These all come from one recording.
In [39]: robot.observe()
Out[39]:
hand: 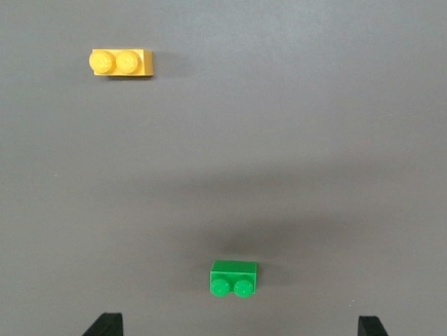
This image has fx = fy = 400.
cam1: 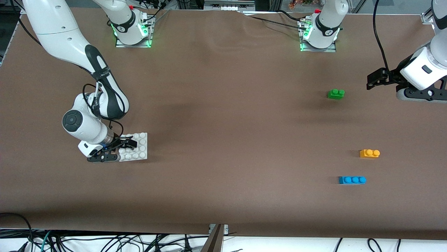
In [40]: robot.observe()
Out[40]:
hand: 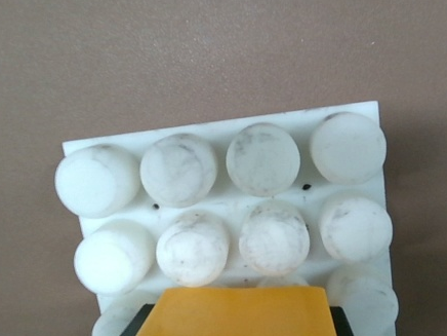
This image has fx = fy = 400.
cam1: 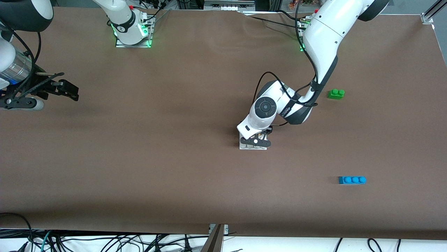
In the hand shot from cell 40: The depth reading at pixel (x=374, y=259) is 6 in.
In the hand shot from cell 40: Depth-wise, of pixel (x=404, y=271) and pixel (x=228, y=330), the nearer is pixel (x=228, y=330).
